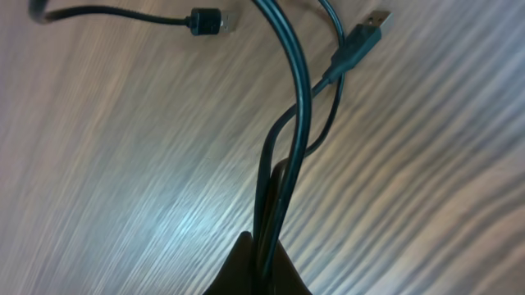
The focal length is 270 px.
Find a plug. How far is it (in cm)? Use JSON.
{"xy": [369, 31], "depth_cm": 14.4}
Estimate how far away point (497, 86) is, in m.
0.137
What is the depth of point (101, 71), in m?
0.204
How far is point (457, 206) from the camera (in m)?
0.149
